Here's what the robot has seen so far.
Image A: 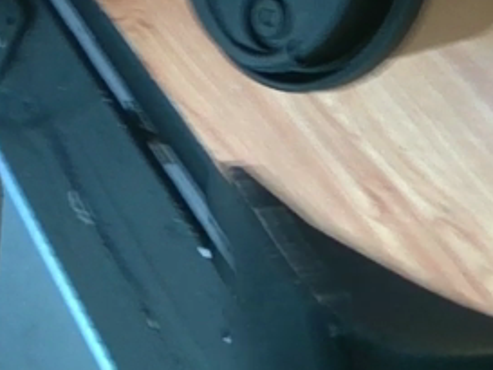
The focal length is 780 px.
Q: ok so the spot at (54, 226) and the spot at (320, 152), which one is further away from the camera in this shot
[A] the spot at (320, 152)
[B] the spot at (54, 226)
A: B
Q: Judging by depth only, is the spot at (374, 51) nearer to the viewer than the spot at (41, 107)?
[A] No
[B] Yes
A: B
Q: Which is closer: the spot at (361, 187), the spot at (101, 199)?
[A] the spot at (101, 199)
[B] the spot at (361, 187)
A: B
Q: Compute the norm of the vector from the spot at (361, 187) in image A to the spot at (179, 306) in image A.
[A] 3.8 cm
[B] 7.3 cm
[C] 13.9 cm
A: C
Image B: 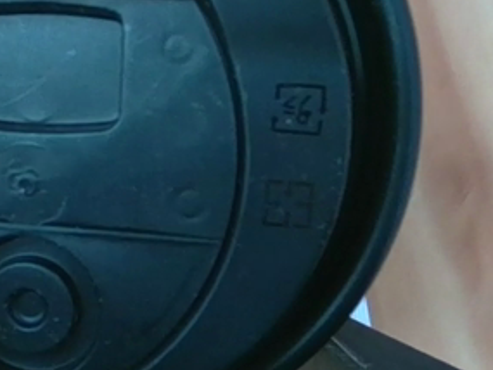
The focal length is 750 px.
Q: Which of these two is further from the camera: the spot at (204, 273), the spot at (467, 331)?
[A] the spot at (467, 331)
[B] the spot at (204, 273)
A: A
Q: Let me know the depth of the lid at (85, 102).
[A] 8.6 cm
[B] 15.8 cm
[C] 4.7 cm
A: A
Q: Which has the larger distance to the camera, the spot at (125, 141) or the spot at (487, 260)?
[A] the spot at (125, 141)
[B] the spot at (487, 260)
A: B
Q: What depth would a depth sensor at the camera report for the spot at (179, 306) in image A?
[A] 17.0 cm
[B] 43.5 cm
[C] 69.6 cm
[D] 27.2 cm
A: B
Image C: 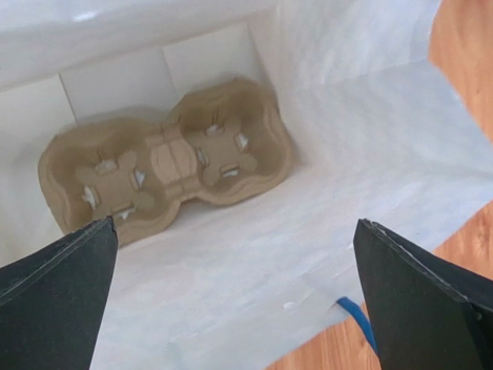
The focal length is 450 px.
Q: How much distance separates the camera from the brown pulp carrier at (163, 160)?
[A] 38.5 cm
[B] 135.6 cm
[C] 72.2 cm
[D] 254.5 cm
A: A
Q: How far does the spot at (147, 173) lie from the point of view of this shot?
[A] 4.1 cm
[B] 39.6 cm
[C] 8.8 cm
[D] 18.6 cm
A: B
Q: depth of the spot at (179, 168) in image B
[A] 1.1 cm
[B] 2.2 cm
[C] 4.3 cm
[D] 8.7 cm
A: D
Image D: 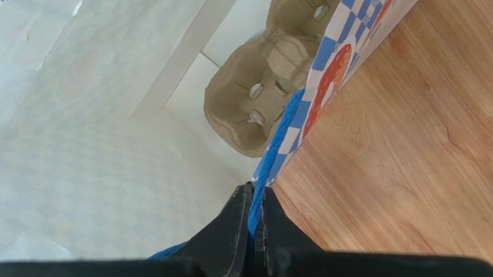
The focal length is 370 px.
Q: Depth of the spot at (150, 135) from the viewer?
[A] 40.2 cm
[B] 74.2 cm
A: A
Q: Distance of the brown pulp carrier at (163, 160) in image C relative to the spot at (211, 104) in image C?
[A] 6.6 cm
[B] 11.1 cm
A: A
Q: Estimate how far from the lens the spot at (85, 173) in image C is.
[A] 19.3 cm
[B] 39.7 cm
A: B
